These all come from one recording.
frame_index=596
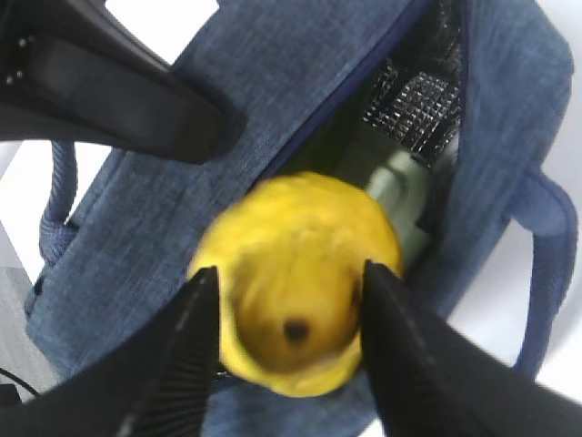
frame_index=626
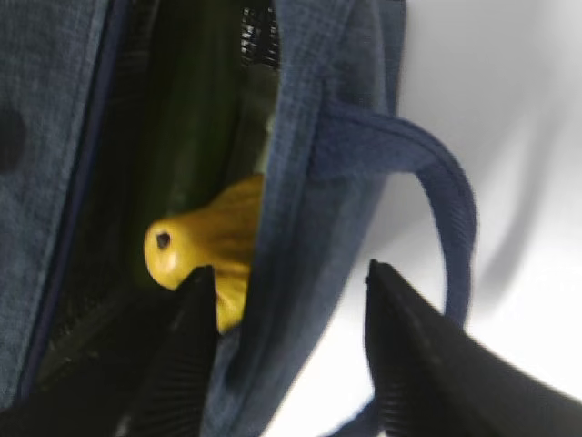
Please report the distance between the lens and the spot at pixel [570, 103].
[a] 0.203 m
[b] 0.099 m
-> [a] 0.203 m
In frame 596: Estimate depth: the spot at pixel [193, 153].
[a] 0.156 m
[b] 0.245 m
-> [a] 0.156 m
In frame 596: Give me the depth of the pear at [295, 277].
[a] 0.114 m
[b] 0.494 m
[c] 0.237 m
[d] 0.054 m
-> [a] 0.114 m
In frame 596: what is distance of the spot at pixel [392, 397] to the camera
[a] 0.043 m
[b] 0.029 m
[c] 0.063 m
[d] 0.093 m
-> [d] 0.093 m
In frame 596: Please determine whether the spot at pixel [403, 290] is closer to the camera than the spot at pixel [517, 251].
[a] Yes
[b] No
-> [a] Yes
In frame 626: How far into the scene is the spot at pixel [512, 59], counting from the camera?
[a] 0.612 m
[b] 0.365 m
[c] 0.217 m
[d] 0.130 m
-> [c] 0.217 m
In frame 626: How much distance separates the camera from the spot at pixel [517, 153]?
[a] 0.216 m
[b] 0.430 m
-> [a] 0.216 m
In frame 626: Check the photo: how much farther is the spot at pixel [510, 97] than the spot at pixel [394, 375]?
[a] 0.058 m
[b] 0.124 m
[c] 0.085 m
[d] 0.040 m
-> [b] 0.124 m
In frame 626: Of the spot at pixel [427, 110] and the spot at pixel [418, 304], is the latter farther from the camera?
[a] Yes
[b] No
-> [b] No
